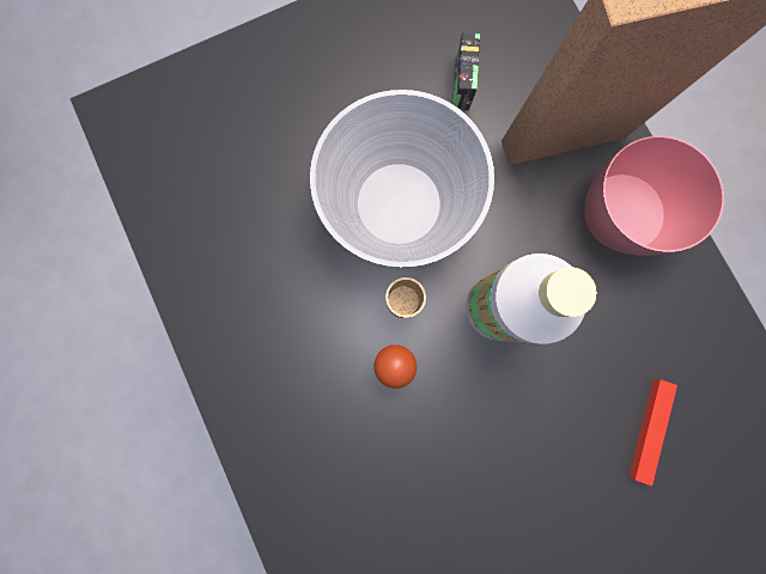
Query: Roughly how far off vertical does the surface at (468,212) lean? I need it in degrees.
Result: 23
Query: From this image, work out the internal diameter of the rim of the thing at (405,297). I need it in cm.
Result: 3
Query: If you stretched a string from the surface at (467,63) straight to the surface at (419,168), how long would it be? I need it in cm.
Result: 11
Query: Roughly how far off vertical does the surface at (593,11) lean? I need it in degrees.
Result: 0
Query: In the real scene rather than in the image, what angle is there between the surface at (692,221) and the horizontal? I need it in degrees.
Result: 80
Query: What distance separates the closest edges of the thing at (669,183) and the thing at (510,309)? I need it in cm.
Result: 8
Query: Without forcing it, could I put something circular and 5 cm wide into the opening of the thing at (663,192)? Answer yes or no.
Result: yes
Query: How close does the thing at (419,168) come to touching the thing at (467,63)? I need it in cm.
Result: 5
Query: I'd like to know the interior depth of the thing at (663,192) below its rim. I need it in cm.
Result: 6
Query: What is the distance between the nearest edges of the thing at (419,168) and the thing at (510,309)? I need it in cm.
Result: 3
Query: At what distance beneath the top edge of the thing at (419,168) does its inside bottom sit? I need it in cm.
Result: 7
